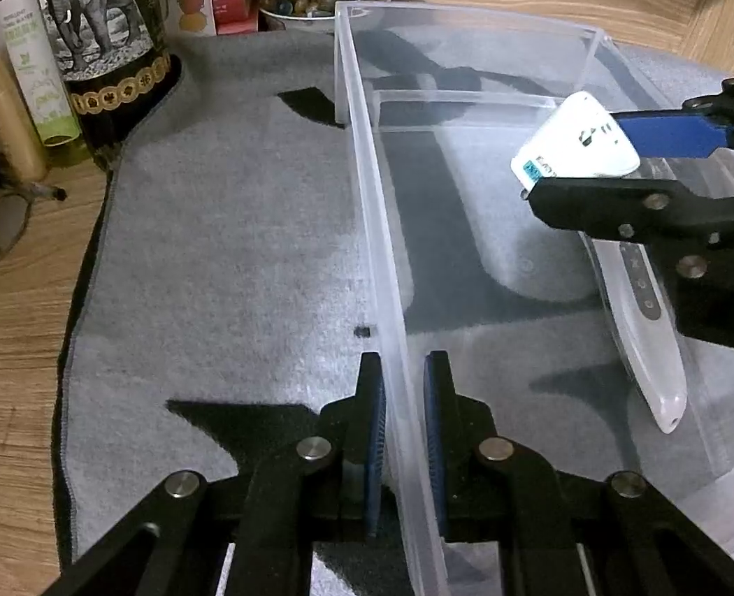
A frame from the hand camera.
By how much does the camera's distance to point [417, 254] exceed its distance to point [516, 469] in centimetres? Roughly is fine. Around 12 cm
